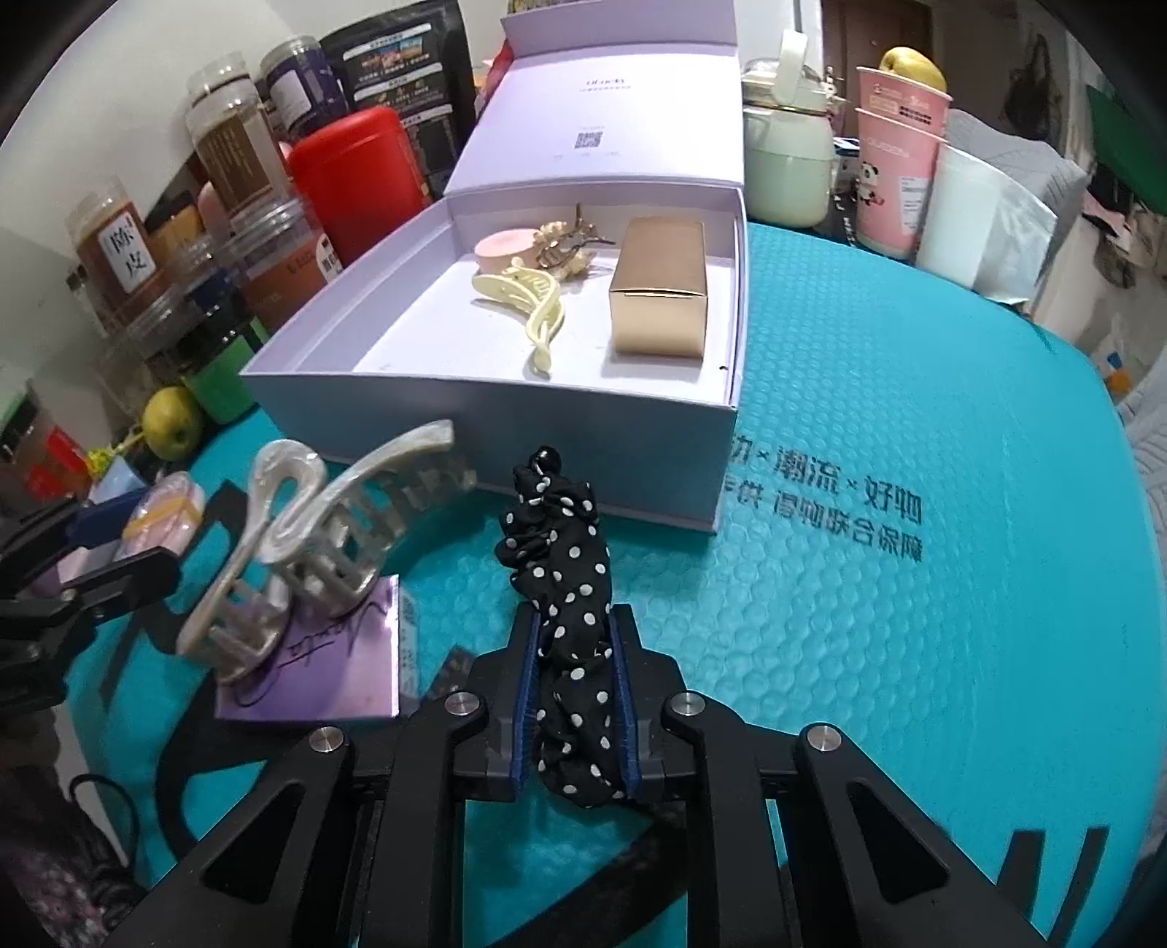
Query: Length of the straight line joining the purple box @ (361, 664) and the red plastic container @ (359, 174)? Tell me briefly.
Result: I'd say 32.6 cm.
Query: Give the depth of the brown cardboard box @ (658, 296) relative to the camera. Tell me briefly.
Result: Its depth is about 17.9 cm.
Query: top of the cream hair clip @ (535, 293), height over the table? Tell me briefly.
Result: It reaches 2.2 cm.
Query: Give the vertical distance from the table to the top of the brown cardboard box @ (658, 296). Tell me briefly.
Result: Its top is 4.0 cm up.
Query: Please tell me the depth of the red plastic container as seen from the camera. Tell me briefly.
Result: Looks like 24.0 cm.
